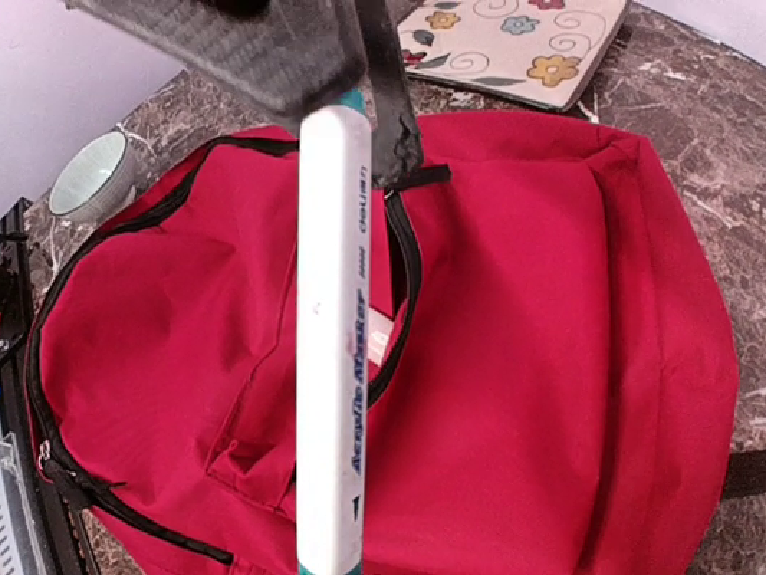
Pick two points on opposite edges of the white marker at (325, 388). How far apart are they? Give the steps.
Physical size ≈ 1.2 cm
Endpoints: (297, 388), (367, 389)
Size in pixels = √((367 - 297)² + (389 - 388)²) = 70 px
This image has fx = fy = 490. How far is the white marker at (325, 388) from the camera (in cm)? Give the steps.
Depth = focal length · physical size / size in pixels = 490 · 1.2 / 70 = 8.4 cm
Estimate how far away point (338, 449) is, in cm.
8.2
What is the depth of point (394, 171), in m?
0.116
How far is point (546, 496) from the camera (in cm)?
19.1
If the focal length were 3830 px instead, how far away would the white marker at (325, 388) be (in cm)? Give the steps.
Depth = focal length · physical size / size in pixels = 3830 · 1.2 / 70 = 65.7 cm
